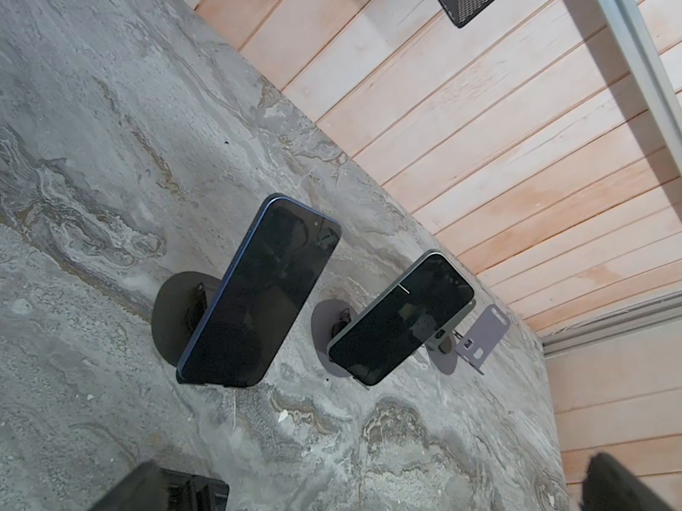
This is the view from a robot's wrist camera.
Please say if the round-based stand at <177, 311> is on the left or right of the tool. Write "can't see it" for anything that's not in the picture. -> Left
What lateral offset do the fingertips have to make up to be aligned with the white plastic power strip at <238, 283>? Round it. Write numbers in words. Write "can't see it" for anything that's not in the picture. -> can't see it
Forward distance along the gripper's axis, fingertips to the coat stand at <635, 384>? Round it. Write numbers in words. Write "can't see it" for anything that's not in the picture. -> can't see it
